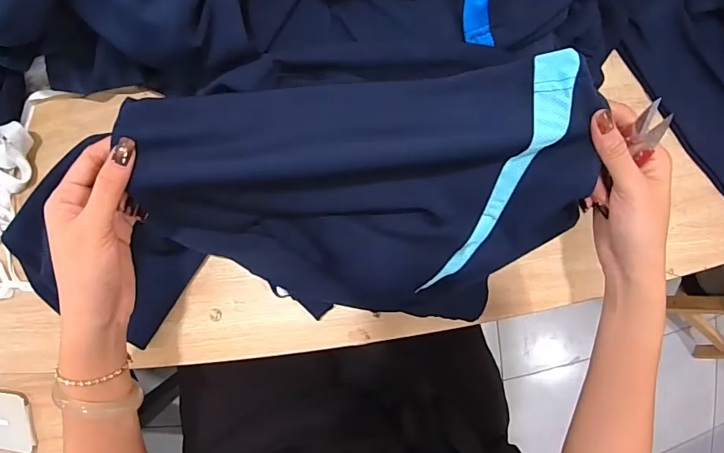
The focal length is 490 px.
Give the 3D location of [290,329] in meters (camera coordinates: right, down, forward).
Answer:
(-0.063, 0.092, 0.424)

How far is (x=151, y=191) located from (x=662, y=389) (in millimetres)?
1523

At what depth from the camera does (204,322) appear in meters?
0.42

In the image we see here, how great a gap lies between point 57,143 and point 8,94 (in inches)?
3.07

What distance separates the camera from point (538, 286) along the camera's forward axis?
17.44 inches

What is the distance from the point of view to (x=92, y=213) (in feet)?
0.85

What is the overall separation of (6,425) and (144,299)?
27.8cm

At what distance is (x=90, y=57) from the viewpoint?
0.37 m

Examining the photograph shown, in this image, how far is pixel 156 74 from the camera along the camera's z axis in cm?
38.9

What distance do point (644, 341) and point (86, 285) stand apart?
0.39 metres

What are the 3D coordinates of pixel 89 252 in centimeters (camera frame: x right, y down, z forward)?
(-16.4, 1.6, 26.0)

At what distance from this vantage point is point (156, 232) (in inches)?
15.45

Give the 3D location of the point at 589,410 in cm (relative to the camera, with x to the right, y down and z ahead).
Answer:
(18.8, 14.8, 34.5)

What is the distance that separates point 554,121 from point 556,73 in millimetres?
31

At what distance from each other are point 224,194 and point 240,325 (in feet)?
0.52

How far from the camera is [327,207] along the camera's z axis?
32.8 centimetres

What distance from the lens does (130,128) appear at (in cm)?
27.3

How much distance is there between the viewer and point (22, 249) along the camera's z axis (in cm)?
39.5
